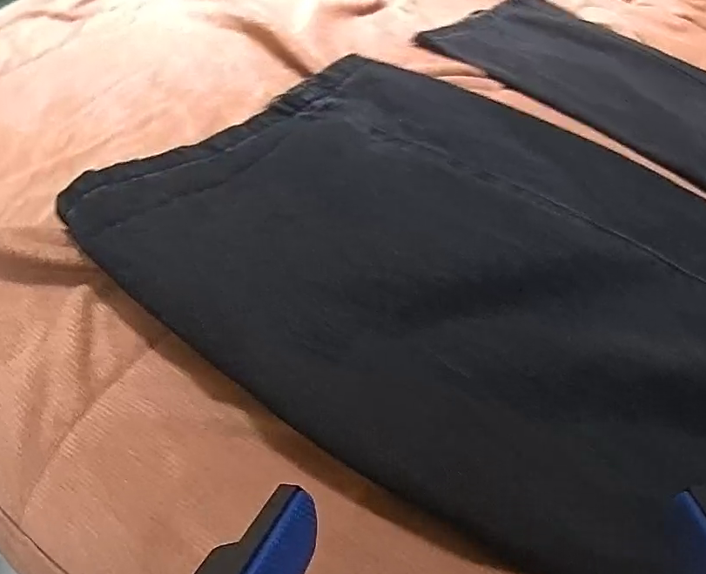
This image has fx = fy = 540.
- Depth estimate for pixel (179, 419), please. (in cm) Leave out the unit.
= 14.9
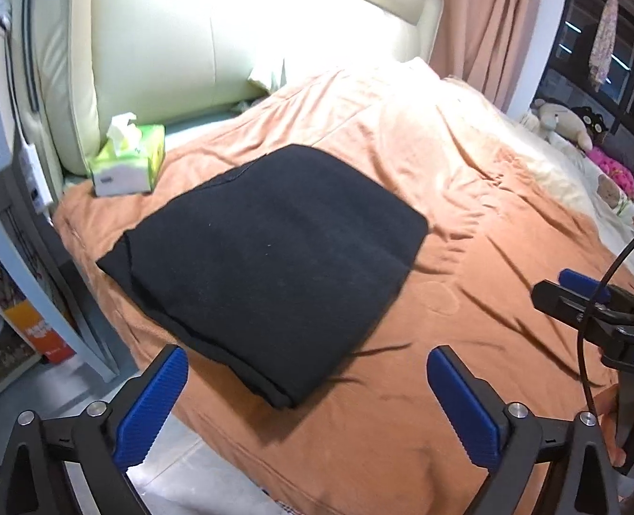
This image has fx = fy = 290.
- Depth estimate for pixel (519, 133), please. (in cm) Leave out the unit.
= 87.0
